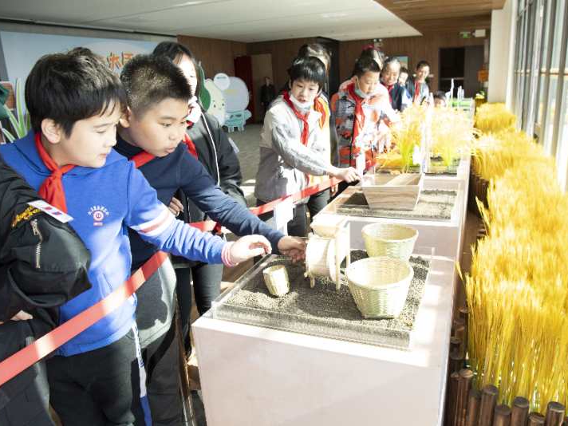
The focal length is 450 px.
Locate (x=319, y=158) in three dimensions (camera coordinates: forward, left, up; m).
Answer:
(2.27, -0.18, 0.27)

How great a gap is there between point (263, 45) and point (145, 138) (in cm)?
1662

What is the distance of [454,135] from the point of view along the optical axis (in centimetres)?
251

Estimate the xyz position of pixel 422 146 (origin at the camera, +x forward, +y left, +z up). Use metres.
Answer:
(2.21, -0.68, 0.33)

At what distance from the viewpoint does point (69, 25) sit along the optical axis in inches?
373

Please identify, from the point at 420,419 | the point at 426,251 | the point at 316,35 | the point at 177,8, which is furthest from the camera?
the point at 316,35

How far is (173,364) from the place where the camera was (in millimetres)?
1364

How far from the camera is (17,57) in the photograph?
830 centimetres

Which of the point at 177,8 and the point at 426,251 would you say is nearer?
the point at 426,251

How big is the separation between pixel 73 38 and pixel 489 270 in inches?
399

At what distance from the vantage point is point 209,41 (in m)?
14.7

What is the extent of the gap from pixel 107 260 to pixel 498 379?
3.28ft

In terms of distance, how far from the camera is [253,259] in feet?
10.3

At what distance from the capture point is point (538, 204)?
1.80 m

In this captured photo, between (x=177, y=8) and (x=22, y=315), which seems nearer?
(x=22, y=315)

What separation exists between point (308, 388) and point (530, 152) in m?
2.34

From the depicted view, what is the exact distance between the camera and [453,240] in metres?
1.57

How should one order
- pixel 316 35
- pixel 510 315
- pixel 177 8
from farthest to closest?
1. pixel 316 35
2. pixel 177 8
3. pixel 510 315

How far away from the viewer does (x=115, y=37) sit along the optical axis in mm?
10662

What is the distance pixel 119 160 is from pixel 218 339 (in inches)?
19.5

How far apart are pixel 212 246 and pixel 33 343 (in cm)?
47

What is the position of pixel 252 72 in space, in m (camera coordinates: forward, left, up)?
(17.11, 1.18, 5.29)

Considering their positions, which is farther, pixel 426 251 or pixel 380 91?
pixel 380 91
